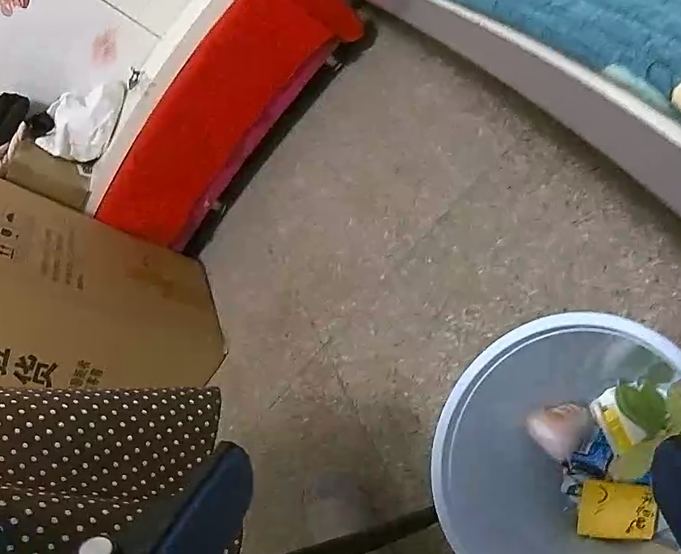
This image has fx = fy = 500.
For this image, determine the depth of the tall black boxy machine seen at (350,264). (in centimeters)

Not in frame

Give the pixel coordinates of a cardboard box.

(44,298)

distance camera the point at (594,210)
(in centimeters)

64.2 cm

Which has more distance from the camera: the point at (348,289) or the point at (153,40)?

The point at (153,40)

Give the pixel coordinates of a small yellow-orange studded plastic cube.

Not found

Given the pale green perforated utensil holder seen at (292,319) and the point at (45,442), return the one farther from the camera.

Not in this picture

